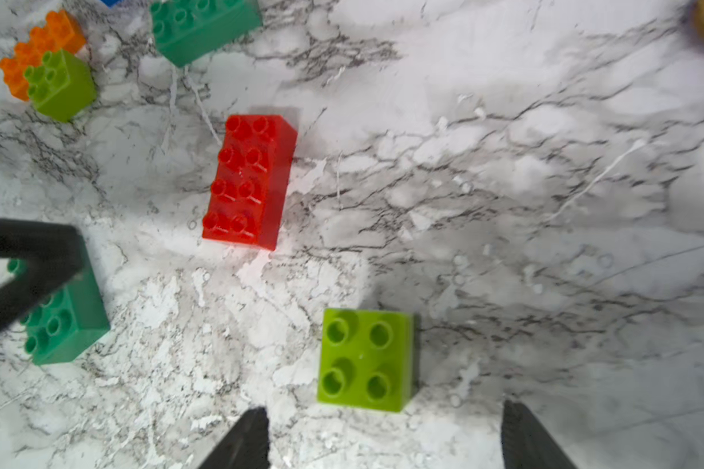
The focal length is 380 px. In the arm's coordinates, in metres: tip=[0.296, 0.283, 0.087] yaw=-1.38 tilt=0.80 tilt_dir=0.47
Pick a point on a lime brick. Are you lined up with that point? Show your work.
Lime brick: at (365, 357)
Where the gripper would land if lowered vertically: (432, 394)
Error right in the image ≈ -0.017 m
Error up in the image ≈ 0.016 m
Image right, in the arm's axes = (cos(yaw), sin(yaw)) = (cos(-1.38), sin(-1.38)) = (0.190, -0.982)
Image up, in the arm's axes = (-sin(yaw), cos(yaw)) = (0.982, 0.190)
Move = error right × image right + error up × image up = -0.017 × (0.190, -0.982) + 0.016 × (0.982, 0.190) = (0.012, 0.020) m
New position = tip + move = (0.296, 0.283) + (0.012, 0.020) = (0.308, 0.303) m
Distance to move = √(0.012² + 0.020²) = 0.023 m
Lined up (within 0.02 m)? 0.023 ≥ 0.02, so no
